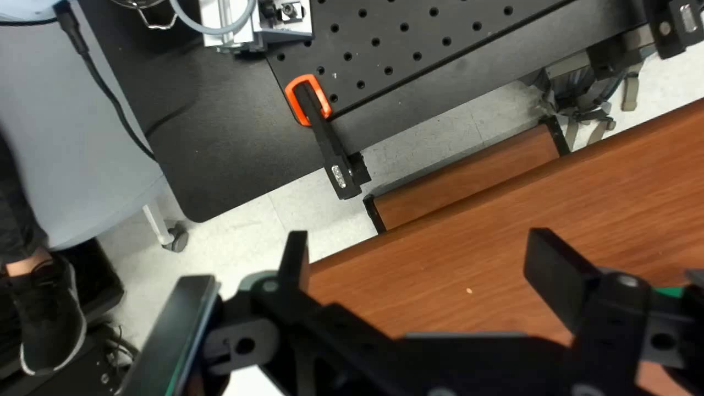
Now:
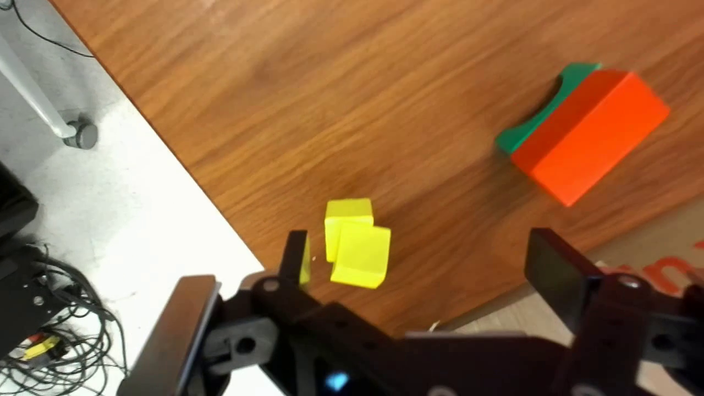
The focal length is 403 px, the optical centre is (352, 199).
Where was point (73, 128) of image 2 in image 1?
[172, 236]
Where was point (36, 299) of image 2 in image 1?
[103, 376]
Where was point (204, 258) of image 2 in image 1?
hidden
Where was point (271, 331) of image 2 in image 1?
on the gripper
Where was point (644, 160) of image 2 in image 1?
out of view
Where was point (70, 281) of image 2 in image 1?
[130, 361]
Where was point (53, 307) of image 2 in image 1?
[114, 385]
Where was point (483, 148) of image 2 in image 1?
out of view
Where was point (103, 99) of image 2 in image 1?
hidden
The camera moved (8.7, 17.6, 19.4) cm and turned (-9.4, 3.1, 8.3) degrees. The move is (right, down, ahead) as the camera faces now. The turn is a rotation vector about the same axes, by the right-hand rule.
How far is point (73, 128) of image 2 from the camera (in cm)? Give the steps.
Same point in image 1: (172, 236)
Lens distortion: small
Corrected for the turn = (172, 236) rotated by (9.4, -3.1, -8.3) degrees = (149, 198)
Disparity in x = 149 − 73 = 76 px
Pixels from centre = 149 − 352 = -203 px
Depth = (focal length × move right − pixels from centre × move ahead) / disparity = (403 × 8.7 − (-203) × 19.4) / 76 = (3506.1 − (-3938.2)) / 76 = 7444.3 / 76 = 98.0 cm
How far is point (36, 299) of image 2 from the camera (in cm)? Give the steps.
Same point in image 1: (103, 376)
Lens distortion: small
Corrected for the turn = (103, 376) rotated by (9.4, -3.1, -8.3) degrees = (112, 340)
Disparity in x = 112 − 36 = 76 px
Pixels from centre = 112 − 352 = -240 px
Depth = (focal length × move right − pixels from centre × move ahead) / disparity = (403 × 8.7 − (-240) × 19.4) / 76 = (3506.1 − (-4656)) / 76 = 8162.1 / 76 = 107.4 cm
